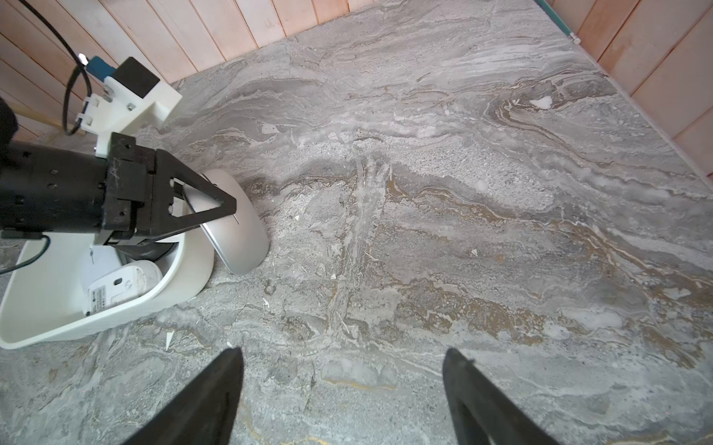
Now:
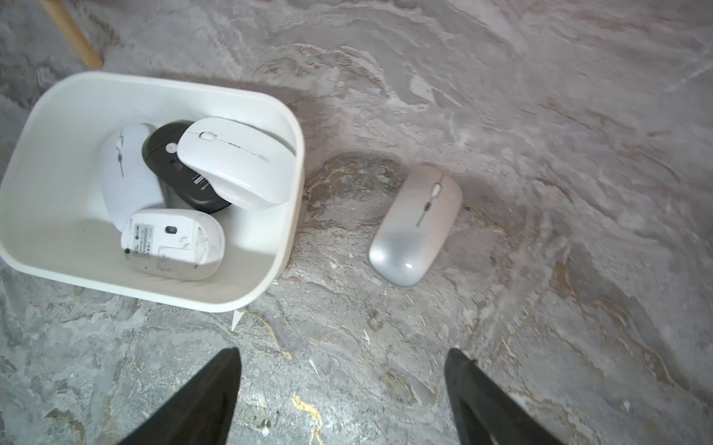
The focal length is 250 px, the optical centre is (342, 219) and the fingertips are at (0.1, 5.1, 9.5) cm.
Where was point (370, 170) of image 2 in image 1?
[246, 190]
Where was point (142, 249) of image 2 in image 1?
[99, 306]
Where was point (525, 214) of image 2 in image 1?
[355, 163]
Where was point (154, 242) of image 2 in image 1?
[107, 296]
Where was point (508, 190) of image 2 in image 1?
[339, 156]
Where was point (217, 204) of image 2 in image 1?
[159, 251]
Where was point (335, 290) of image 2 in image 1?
[237, 280]
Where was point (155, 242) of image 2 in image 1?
[107, 296]
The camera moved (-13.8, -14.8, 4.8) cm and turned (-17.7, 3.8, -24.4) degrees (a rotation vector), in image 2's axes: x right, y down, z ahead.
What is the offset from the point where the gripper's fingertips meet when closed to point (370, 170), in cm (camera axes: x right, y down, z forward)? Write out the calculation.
Match in image 1: (246, 190)
Lens distortion: small
Without the rotation = (246, 190) rotated by (17.7, -3.8, 24.4) degrees = (256, 58)
Disparity in x = 256 - 370 = -114 px
Pixels from centre = 256 - 342 = -86 px
Depth = (focal length · move right - pixels from centre · move ahead) / disparity = (250 · (-13.8) - (-86) · 4.8) / (-114) = (-3450 - (-412.8)) / (-114) = -3037.2 / (-114) = 26.6 cm
Right of the camera ≈ 3.0 cm
Down from the camera ≈ -4.9 cm
Offset = (right, down, depth) - fingertips = (3.0, -4.9, 26.6) - (0.1, 5.1, 9.5) = (2.9, -10.0, 17.1) cm
Between the fingers? no
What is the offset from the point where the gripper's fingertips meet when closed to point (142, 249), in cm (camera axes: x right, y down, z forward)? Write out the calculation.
Match in image 1: (99, 306)
Lens distortion: small
Without the rotation = (99, 306) rotated by (17.7, -3.8, 24.4) degrees = (64, 113)
Disparity in y = 113 - 249 = -136 px
Pixels from centre = 113 - 219 = -106 px
Depth = (focal length · move down - pixels from centre · move ahead) / disparity = (250 · (-14.8) - (-106) · 4.8) / (-136) = (-3700 - (-508.8)) / (-136) = -3191.2 / (-136) = 23.5 cm
Right of the camera ≈ -18.8 cm
Down from the camera ≈ 2.6 cm
Offset = (right, down, depth) - fingertips = (-18.8, 2.6, 23.5) - (0.1, 5.1, 9.5) = (-18.9, -2.5, 14.0) cm
Between the fingers? no
